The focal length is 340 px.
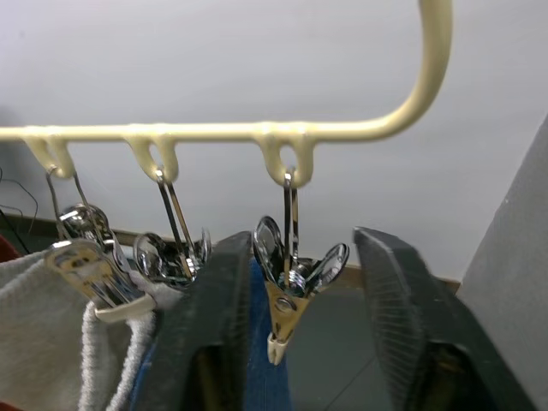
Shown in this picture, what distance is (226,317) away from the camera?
0.06m

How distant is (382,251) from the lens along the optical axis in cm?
8.5

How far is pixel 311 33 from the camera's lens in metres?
0.68

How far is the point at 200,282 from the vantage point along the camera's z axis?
72 millimetres

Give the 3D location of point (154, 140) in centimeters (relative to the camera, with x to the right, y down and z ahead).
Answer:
(-5.0, -2.6, 13.9)

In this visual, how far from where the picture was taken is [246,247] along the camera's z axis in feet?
0.29

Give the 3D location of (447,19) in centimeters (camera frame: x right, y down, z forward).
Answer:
(5.5, -5.8, 10.4)

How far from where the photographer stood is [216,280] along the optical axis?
73 millimetres

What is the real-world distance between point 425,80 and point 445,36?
1.4 cm

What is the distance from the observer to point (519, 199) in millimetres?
715

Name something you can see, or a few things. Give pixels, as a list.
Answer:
- empty end clip (288, 296)

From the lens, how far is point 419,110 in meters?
0.12
